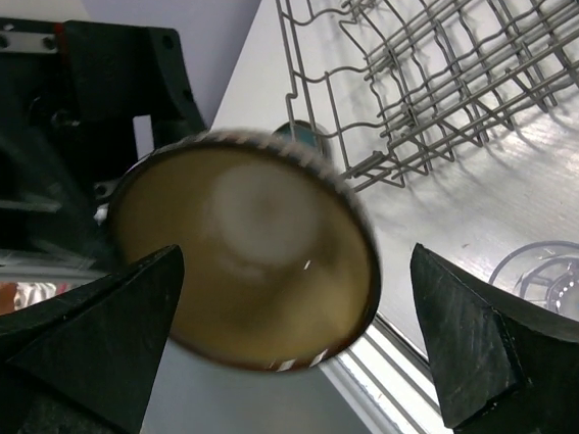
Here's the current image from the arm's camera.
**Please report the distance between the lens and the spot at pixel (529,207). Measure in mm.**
around 327 mm

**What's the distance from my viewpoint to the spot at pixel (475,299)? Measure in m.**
around 0.090 m

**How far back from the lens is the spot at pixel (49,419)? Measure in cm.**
around 7.8 cm

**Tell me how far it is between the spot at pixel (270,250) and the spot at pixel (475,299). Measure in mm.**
around 106 mm

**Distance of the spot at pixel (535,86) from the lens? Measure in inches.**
around 12.9 in

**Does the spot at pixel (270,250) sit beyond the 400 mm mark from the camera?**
no

